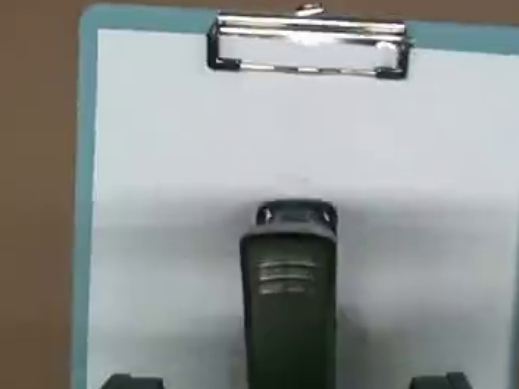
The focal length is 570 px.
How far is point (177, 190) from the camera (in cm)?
27.6
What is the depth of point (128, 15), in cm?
27.2
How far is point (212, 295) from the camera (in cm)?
28.0
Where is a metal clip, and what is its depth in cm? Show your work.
Location: (310, 44)
Edge pixels: (208, 36), (410, 46)
Size in pixels = √((410 − 208)² + (46 − 36)²) = 202 px
Real size ≈ 9.6 cm
Distance from the camera = focal length × real size / size in pixels = 570 × 9.6 / 202 = 27.1 cm
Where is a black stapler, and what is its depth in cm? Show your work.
Location: (291, 335)
Edge pixels: (246, 344), (335, 344)
Size in pixels = 335 − 246 = 89 px
Real size ≈ 3.3 cm
Distance from the camera = focal length × real size / size in pixels = 570 × 3.3 / 89 = 21.1 cm
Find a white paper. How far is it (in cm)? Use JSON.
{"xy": [177, 143], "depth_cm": 27.5}
